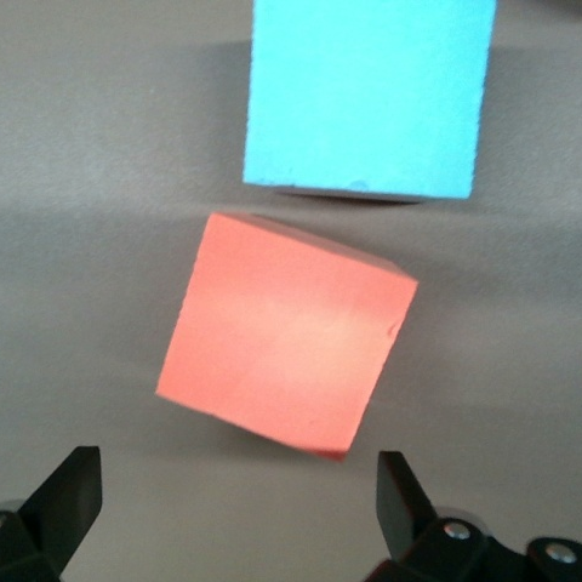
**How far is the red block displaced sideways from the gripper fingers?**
Right 0.6 inches.

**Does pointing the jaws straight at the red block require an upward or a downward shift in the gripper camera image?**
Up.

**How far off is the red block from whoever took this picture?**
5.4 inches.

